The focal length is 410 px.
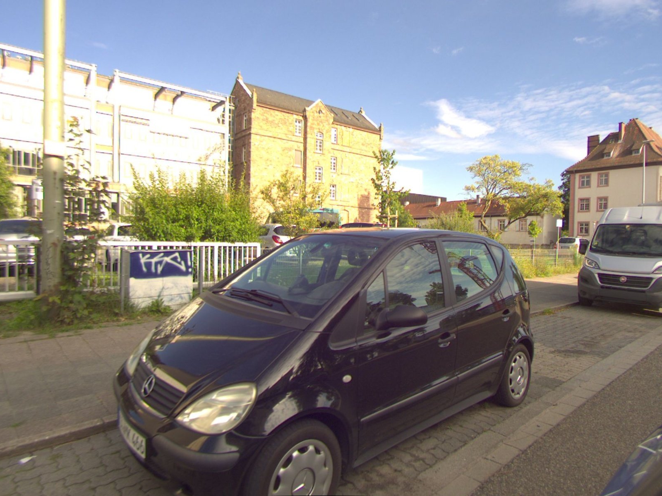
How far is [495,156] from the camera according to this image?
19052mm

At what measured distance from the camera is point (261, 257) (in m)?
3.50

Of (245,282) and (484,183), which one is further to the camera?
(484,183)

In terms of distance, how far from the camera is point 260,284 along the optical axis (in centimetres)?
322

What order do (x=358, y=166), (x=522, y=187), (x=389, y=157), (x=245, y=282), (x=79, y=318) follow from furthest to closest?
(x=358, y=166) > (x=522, y=187) > (x=389, y=157) > (x=79, y=318) > (x=245, y=282)

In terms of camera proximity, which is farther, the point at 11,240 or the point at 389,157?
the point at 389,157

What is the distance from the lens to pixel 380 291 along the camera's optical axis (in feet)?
14.4

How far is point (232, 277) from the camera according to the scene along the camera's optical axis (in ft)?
11.1

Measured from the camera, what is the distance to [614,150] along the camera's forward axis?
57772 mm

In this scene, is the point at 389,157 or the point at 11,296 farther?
the point at 389,157

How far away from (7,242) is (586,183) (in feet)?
235

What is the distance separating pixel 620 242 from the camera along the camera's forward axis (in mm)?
10990

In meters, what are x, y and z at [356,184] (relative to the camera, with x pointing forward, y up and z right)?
(60.82, 9.02, 3.72)

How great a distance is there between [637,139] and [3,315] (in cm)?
7073

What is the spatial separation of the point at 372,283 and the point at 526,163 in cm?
1682

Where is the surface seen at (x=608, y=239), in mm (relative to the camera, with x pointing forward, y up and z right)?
(11126, 210, 7397)

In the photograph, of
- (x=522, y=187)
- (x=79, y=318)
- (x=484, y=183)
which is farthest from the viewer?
(x=484, y=183)

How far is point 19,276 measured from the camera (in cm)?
702

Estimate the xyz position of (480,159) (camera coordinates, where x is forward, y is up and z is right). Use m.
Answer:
(18.29, 3.76, 6.58)

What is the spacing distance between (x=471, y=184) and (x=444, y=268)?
1582cm

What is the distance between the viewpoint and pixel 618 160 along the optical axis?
5632 cm

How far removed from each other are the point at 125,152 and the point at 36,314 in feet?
133

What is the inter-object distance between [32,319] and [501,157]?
1875 centimetres
